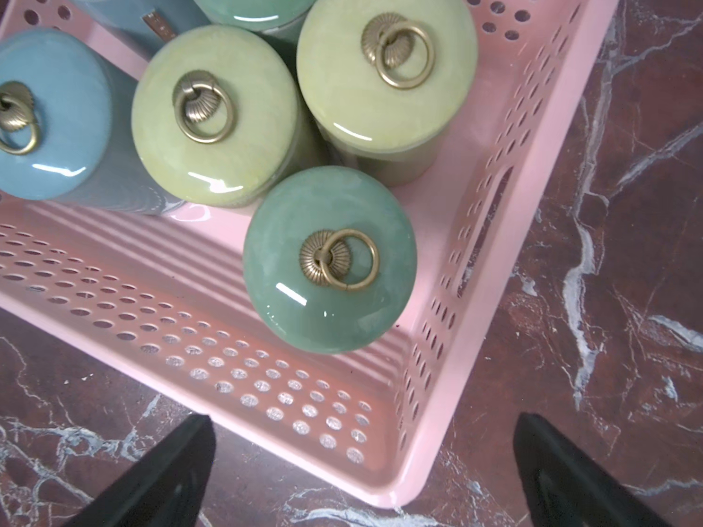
fingertips—the pink basket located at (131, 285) distance (cm)? 20.9 cm
How big is the sideways gap from the hand to the canister located at (387, 47), and which way (cm)? right: 0.9 cm
How far forward along the gripper's pointing direction does the canister located at (387, 47) sit relative to the gripper's fingertips (cm)? 8.8 cm
